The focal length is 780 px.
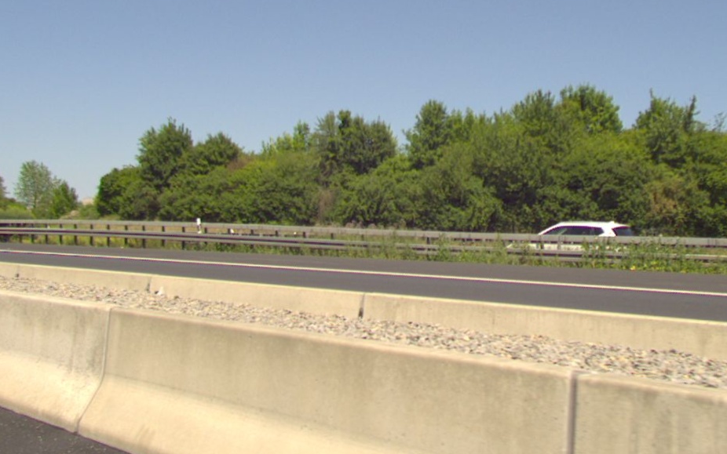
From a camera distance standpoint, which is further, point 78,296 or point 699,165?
point 699,165

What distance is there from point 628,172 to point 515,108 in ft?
49.9

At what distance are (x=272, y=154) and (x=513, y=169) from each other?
95.3ft

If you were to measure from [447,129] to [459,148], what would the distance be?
13.0ft

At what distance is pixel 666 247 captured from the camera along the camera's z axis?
19847 millimetres

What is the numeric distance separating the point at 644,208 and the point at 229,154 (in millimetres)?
39558

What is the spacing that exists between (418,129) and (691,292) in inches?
1947

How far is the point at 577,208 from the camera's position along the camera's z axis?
50.8m

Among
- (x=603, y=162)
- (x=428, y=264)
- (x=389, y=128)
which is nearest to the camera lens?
(x=428, y=264)

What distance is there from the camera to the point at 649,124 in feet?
182

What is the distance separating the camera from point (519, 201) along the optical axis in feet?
178

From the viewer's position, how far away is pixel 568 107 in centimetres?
5887

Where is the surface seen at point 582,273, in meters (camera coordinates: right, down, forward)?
(5.07, 1.03, 18.11)

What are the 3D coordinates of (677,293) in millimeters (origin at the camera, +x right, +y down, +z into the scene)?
(5566, 1145, 13813)

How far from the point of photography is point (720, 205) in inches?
1838

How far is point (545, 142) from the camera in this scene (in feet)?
185

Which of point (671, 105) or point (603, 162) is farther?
point (671, 105)

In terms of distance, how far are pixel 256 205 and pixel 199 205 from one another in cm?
671

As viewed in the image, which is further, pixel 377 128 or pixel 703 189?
pixel 377 128

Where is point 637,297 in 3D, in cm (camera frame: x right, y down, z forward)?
(471, 118, 1346)

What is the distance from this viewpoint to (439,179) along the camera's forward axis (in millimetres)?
56684

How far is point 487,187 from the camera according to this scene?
56.1m

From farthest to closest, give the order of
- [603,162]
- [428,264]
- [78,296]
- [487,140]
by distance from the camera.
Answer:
[487,140] > [603,162] > [428,264] > [78,296]
